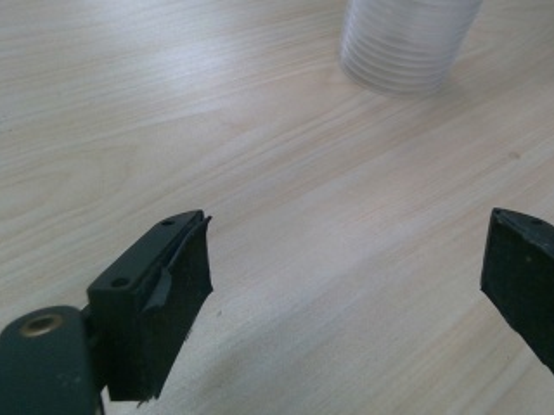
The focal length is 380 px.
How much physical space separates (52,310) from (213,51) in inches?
7.87

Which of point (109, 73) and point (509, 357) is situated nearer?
point (509, 357)

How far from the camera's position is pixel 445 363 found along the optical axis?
133mm

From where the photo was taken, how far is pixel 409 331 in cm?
13.9

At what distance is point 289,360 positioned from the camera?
0.132 metres

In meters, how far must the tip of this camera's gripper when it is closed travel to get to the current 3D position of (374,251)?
0.052

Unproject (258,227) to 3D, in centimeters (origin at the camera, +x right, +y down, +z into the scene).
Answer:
(-0.7, 0.9, 16.3)

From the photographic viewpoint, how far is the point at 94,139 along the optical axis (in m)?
0.187

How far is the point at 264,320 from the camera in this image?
0.140 meters

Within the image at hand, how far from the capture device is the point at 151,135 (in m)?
0.190

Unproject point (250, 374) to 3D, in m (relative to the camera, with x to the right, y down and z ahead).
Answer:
(-0.009, 0.057, 0.129)

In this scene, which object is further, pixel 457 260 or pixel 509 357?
pixel 457 260

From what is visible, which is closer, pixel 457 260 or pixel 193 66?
pixel 457 260

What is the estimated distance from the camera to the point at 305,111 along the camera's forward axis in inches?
8.15

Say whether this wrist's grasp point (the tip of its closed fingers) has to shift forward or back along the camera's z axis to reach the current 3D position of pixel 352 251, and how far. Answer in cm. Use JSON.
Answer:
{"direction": "forward", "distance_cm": 4.6}

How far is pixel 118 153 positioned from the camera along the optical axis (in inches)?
7.19

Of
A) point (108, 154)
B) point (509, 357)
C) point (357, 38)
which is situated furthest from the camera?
point (357, 38)

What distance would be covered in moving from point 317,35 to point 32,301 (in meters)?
0.219

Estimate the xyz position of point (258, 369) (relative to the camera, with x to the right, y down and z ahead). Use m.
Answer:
(-0.006, 0.056, 0.130)

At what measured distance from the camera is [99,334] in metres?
0.068

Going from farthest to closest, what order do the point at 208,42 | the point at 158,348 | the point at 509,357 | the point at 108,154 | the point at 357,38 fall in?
the point at 208,42, the point at 357,38, the point at 108,154, the point at 509,357, the point at 158,348

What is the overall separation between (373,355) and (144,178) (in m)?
0.123

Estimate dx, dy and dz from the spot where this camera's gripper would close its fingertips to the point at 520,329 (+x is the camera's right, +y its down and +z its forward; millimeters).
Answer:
(35, 20, -32)

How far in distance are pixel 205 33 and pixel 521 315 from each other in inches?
9.28

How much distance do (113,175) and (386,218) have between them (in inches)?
4.91

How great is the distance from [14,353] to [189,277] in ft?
0.110

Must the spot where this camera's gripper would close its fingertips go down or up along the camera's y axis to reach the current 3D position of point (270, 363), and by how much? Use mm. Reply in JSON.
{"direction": "down", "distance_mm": 47}
